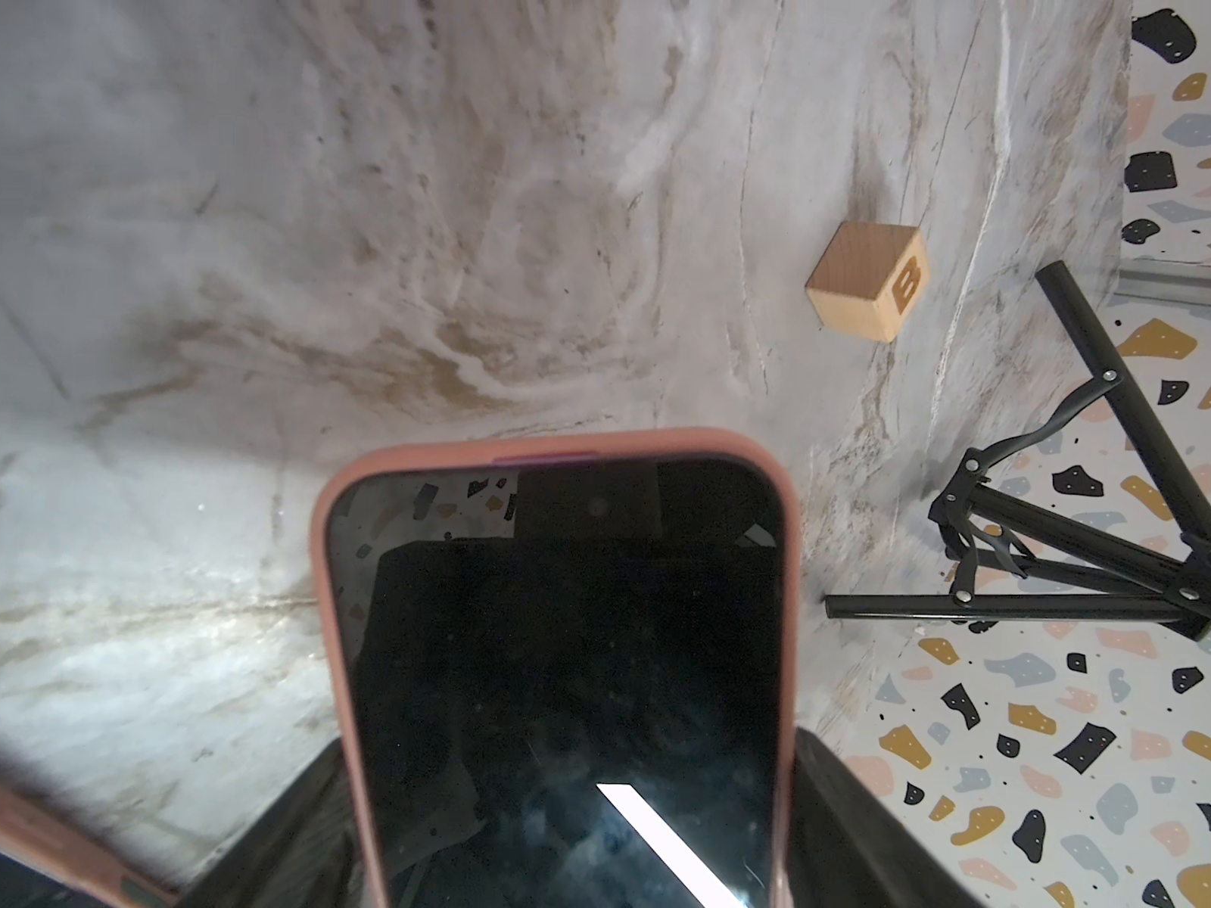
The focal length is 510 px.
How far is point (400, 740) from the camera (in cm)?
8.1
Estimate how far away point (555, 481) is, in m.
0.077
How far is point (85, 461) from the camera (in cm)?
9.5
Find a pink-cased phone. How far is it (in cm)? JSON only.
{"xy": [665, 443], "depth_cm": 7.7}
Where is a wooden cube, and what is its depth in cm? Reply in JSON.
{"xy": [872, 272], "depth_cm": 19.0}
